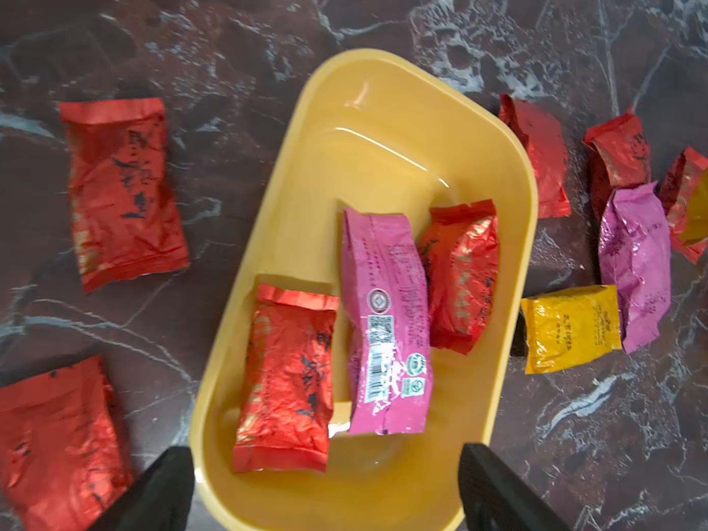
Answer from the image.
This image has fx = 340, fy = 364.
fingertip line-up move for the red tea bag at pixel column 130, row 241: left by 101 mm; up by 18 mm
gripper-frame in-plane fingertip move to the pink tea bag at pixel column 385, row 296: right by 38 mm; down by 25 mm
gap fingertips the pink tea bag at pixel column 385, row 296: 128 mm
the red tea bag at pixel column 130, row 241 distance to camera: 178 mm
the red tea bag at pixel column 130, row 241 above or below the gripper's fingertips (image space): above
